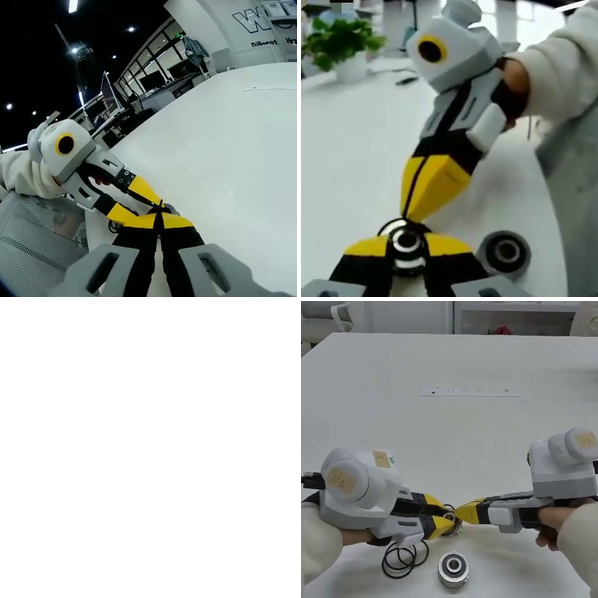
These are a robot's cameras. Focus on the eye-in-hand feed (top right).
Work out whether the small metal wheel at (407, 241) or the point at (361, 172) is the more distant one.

The point at (361, 172)

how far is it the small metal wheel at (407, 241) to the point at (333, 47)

0.736 metres

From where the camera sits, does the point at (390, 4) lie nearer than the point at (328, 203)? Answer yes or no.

No

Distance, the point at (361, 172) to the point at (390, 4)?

5.608 metres

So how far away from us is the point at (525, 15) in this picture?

3.952 metres

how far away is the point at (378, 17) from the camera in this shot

3.458 metres

